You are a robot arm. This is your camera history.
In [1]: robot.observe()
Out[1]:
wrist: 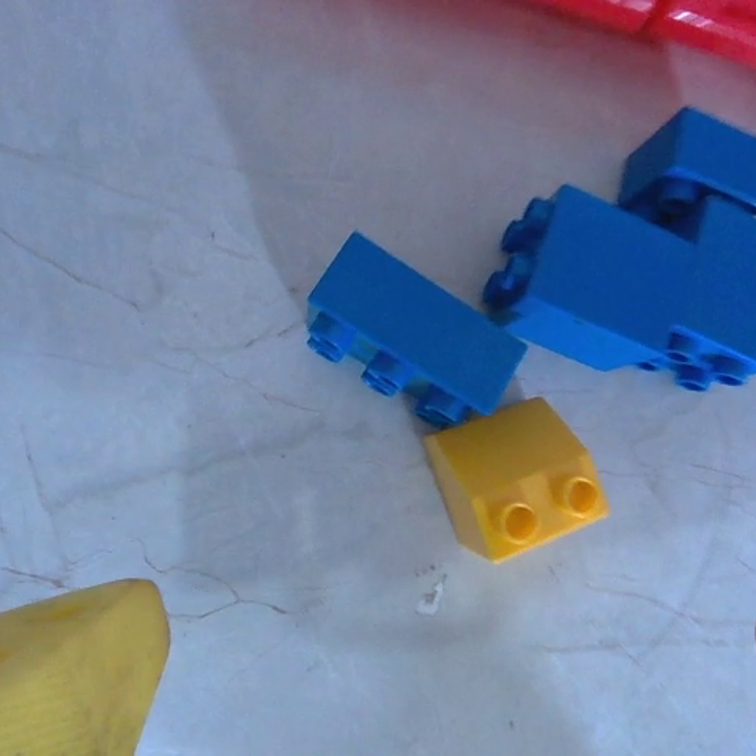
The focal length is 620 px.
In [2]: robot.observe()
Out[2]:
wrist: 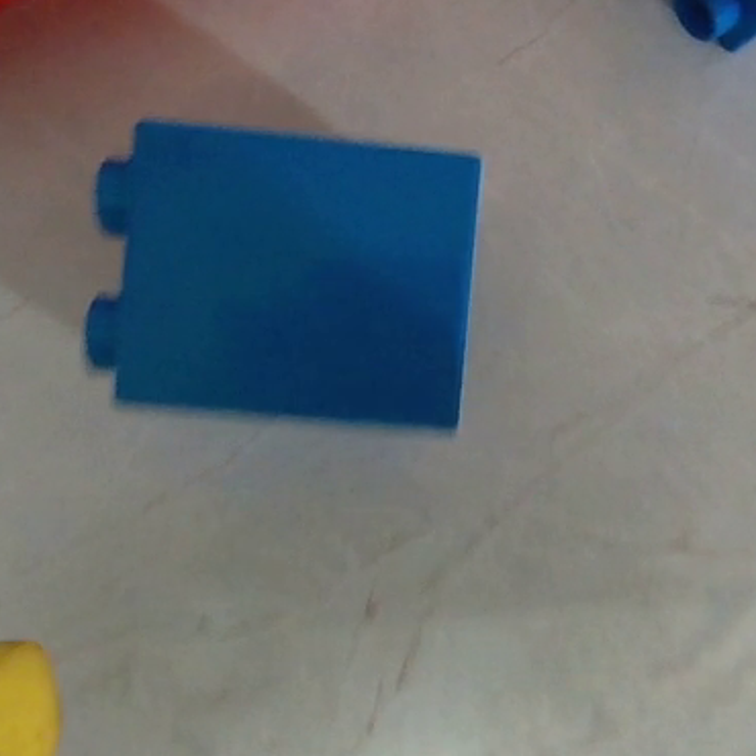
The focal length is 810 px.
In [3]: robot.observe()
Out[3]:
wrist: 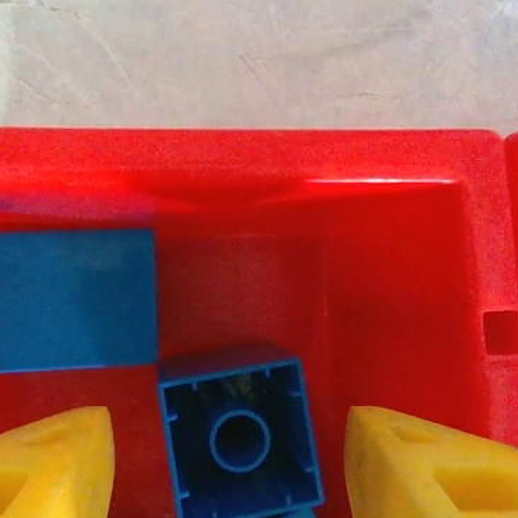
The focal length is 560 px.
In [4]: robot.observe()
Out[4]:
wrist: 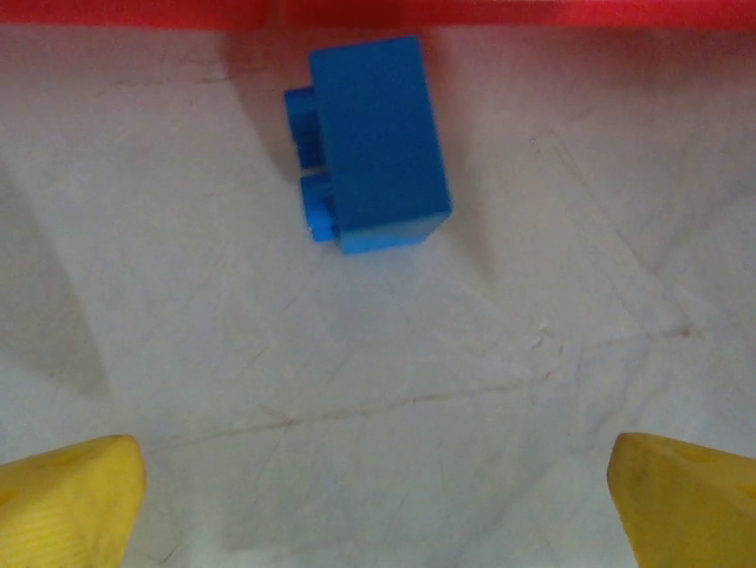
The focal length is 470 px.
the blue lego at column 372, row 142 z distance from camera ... 8 centimeters.
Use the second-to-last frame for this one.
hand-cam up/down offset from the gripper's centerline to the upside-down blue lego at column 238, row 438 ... Down: 3 centimeters.
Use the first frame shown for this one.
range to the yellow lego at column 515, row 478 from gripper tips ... 5 centimeters.
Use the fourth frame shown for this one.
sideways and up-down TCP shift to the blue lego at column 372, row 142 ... Left: 0 centimeters / up: 6 centimeters.
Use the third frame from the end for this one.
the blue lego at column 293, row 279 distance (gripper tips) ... 5 centimeters.
